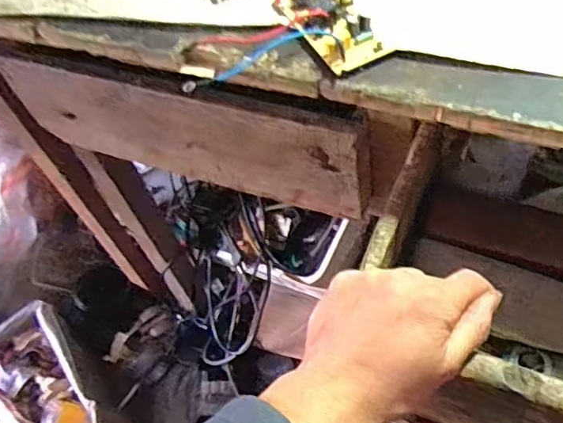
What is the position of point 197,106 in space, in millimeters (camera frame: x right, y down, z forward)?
(-74, -93, 512)

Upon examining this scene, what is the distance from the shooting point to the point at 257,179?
0.582 m

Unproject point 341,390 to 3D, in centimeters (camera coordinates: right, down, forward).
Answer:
(3.5, 10.3, 32.4)

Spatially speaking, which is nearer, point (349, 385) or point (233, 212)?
point (349, 385)

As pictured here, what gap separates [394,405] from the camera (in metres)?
0.327

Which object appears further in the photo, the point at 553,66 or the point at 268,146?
the point at 268,146

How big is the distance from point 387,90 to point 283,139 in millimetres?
144

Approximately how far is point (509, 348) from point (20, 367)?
33.43 inches

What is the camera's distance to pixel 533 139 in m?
0.356

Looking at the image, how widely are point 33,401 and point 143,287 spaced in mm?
308

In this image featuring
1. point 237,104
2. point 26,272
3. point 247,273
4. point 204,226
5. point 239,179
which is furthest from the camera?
point 26,272

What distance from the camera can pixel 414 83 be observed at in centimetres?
38.6

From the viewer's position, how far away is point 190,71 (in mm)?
449

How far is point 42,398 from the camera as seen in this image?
977 mm

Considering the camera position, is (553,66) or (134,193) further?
(134,193)

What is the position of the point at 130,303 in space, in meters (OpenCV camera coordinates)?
(-0.311, 0.192, 1.209)

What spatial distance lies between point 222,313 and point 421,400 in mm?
713

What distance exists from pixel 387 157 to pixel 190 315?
0.693 m

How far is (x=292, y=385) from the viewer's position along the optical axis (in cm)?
34.8

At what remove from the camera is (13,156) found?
1.120m

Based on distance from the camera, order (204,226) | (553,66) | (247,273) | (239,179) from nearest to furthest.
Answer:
(553,66), (239,179), (247,273), (204,226)

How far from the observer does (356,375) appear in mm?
328

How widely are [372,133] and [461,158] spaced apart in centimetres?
8.3
